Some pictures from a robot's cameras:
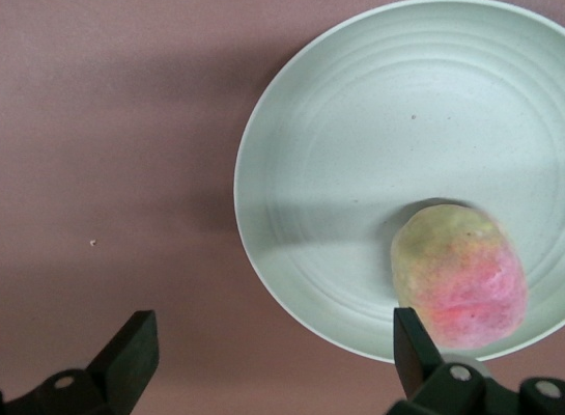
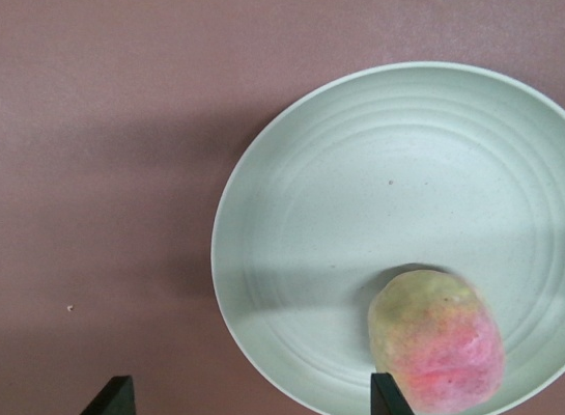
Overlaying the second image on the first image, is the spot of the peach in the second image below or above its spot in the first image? below
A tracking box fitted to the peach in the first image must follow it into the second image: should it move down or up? down
